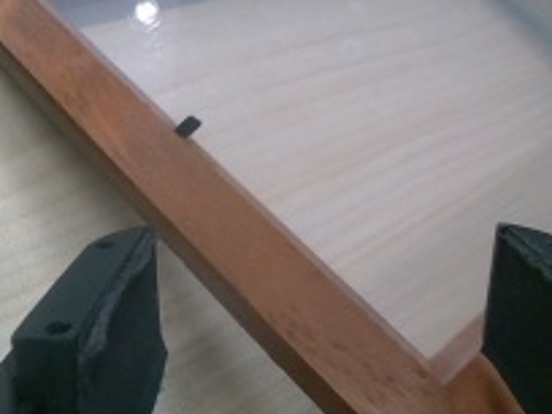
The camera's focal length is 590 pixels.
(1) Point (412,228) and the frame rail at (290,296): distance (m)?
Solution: 0.091m.
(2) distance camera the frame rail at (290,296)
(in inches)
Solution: 3.9in.
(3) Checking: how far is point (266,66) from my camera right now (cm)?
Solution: 20.8cm.
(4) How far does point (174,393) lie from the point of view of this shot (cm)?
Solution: 13.5cm.
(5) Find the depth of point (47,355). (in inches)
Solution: 2.6in.
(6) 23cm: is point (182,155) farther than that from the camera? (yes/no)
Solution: No.
